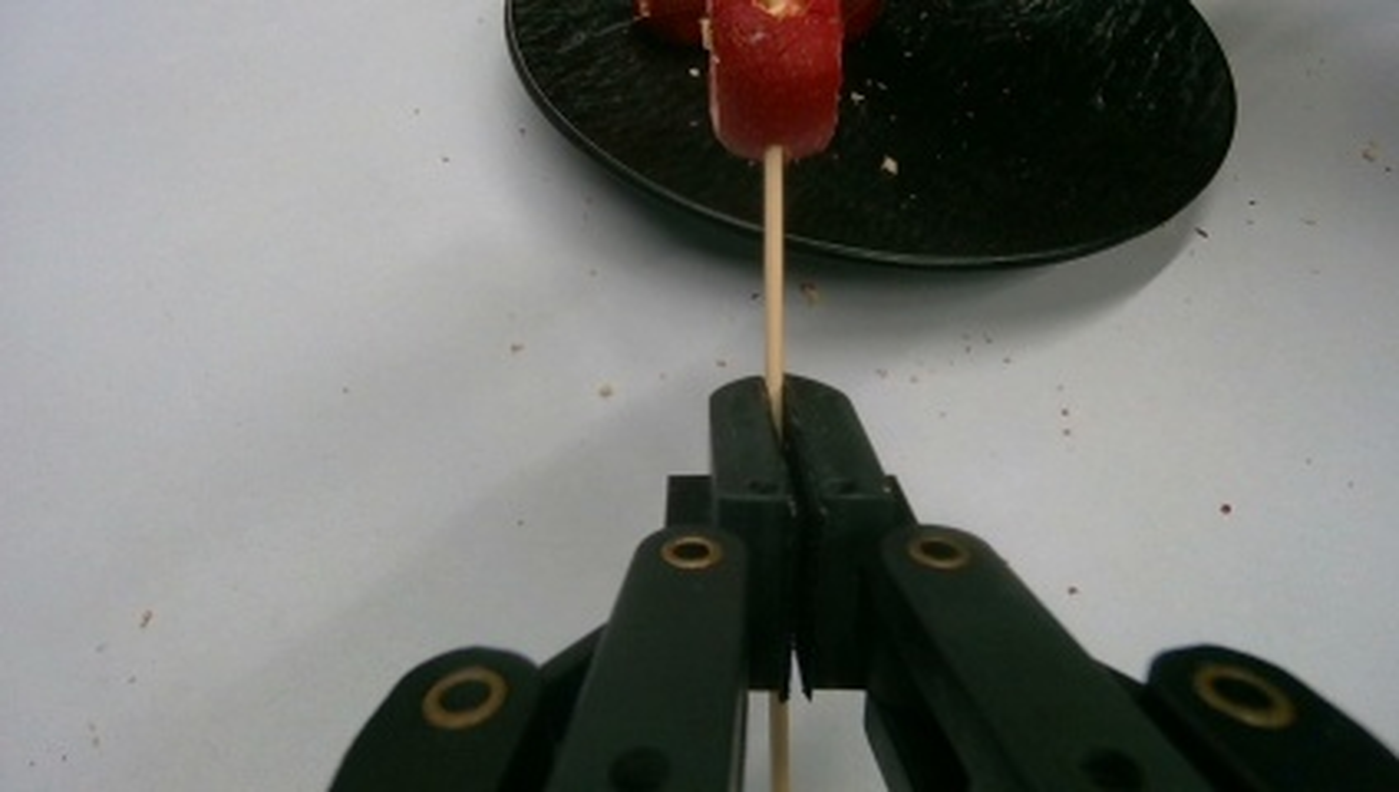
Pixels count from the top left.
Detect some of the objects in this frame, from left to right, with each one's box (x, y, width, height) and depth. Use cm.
black plate: [508, 0, 729, 267], 20.0 cm
red food piece: [709, 0, 136, 158], 11.4 cm

